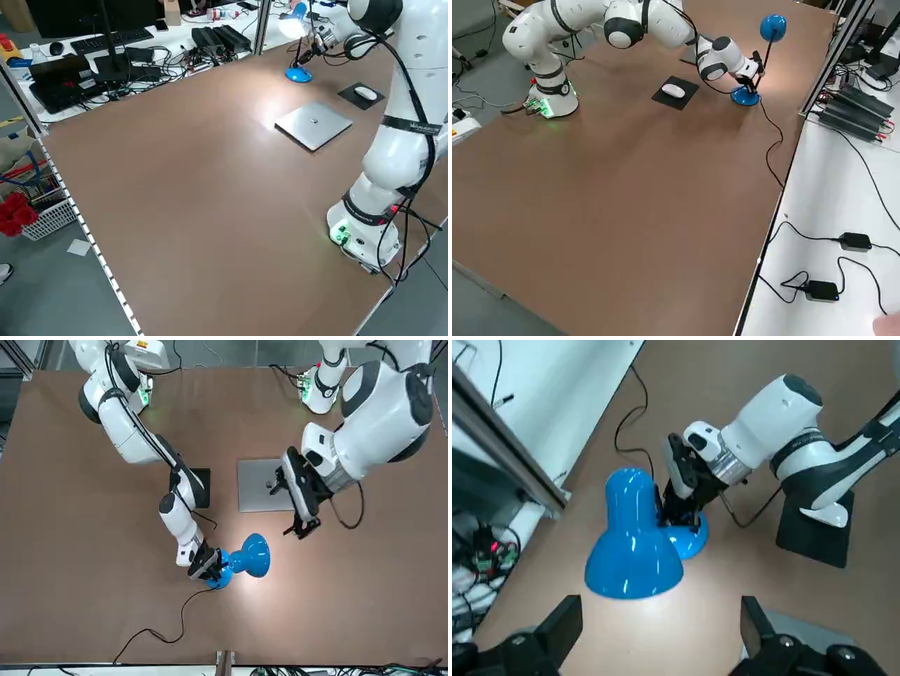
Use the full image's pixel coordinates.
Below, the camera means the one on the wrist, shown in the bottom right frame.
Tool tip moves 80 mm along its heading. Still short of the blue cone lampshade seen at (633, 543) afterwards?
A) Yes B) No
A
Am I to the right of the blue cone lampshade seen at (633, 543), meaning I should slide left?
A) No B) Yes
B
